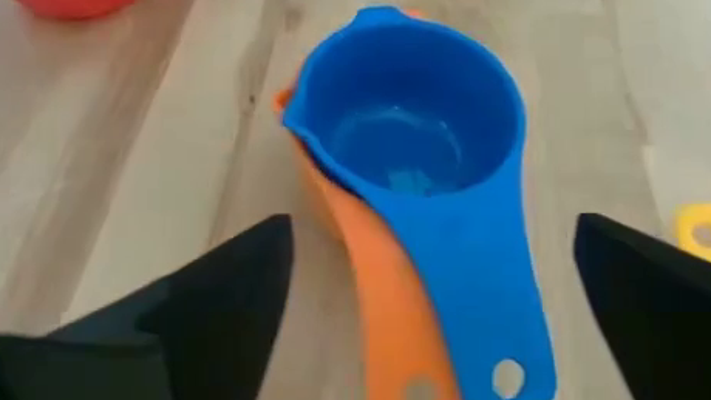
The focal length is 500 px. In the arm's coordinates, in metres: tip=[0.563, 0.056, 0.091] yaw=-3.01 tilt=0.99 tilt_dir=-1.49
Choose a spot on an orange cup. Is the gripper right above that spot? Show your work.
Orange cup: pixel (415, 397)
Going straight down, the gripper lands at: (411, 296)
Offset right in the picture: about 0.002 m
Offset up in the picture: about -0.024 m
Picture right, in the arm's axes = (cos(yaw), sin(yaw)) = (cos(-3.01), sin(-3.01)) = (-0.991, -0.131)
Picture up, in the arm's axes = (-sin(yaw), cos(yaw)) = (0.131, -0.991)
Move = offset right * picture right + offset up * picture up = 0.002 * (-0.991, -0.131) + (-0.024) * (0.131, -0.991) = (-0.005, 0.024) m
Goal = tip + move = (0.563, 0.056) + (-0.005, 0.024) = (0.558, 0.080) m
Length of the move = sqrt((-0.005)^2 + 0.024^2) = 0.025 m
Lined up (within 0.02 m)? 0.025 >= 0.02, so no
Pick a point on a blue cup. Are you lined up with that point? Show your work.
Blue cup: pixel (404, 115)
Going straight down, the gripper lands at: (411, 296)
Offset right in the picture: about 0.004 m
Offset up in the picture: about 0.089 m
Picture right, in the arm's axes = (cos(yaw), sin(yaw)) = (cos(-3.01), sin(-3.01)) = (-0.991, -0.131)
Picture up, in the arm's axes = (-sin(yaw), cos(yaw)) = (0.131, -0.991)
Move = offset right * picture right + offset up * picture up = 0.004 * (-0.991, -0.131) + 0.089 * (0.131, -0.991) = (0.008, -0.089) m
Goal = tip + move = (0.563, 0.056) + (0.008, -0.089) = (0.571, -0.033) m
Length of the move = sqrt(0.008^2 + (-0.089)^2) = 0.089 m
Lined up (within 0.02 m)? 0.089 >= 0.02, so no
